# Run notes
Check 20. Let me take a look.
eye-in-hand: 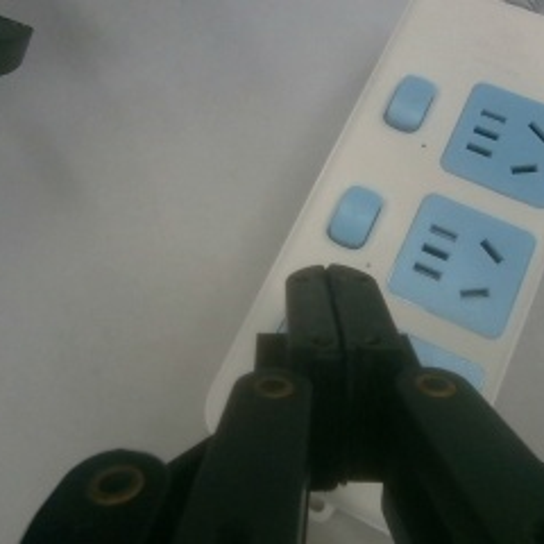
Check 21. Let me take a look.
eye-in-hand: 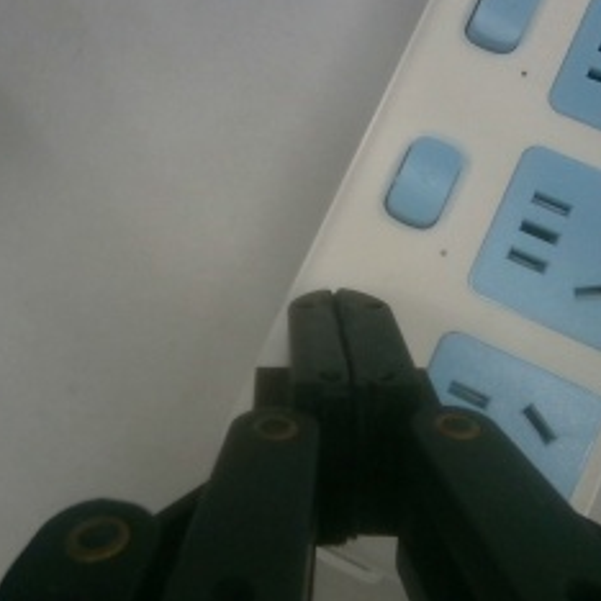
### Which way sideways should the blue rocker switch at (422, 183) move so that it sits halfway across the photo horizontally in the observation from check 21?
Left

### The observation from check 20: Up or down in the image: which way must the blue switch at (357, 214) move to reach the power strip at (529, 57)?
Up

